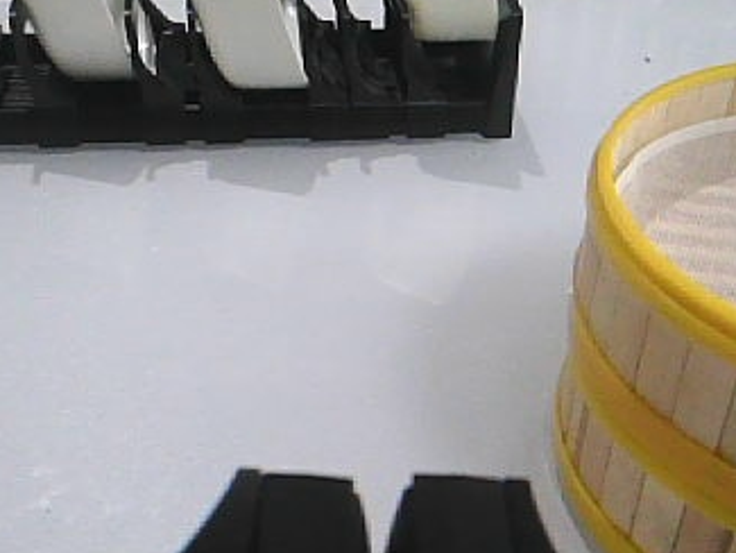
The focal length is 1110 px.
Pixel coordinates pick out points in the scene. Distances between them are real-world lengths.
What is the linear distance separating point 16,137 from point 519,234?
29.4 cm

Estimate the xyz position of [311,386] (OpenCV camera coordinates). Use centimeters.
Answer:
(-2.5, 4.9, 49.1)

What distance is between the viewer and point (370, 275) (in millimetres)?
559

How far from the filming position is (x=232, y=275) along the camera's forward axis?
21.90 inches

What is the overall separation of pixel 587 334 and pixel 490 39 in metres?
0.30

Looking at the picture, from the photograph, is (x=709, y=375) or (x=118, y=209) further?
(x=118, y=209)

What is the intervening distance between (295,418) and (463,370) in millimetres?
81

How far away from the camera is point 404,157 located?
65.4 cm

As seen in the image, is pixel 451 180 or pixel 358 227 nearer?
pixel 358 227

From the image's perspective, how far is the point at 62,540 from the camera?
0.42 m

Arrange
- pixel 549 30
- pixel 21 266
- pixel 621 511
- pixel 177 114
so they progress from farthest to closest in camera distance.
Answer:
pixel 549 30, pixel 177 114, pixel 21 266, pixel 621 511

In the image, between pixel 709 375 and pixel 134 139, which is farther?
pixel 134 139

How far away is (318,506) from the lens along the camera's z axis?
10.7 centimetres

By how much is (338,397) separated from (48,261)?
6.99 inches

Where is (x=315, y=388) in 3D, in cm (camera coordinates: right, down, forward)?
(-2.3, 5.0, 48.9)

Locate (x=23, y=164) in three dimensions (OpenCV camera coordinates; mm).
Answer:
(-195, -63, 636)

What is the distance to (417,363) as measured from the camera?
505mm

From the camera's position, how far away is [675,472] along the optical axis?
1.206 ft

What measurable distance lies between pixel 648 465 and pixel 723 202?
12.7 centimetres

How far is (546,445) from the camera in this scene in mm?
464

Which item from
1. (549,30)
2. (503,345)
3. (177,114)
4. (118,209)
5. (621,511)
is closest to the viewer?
(621,511)

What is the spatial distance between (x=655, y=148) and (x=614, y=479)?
0.14 metres

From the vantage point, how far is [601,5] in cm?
84.1
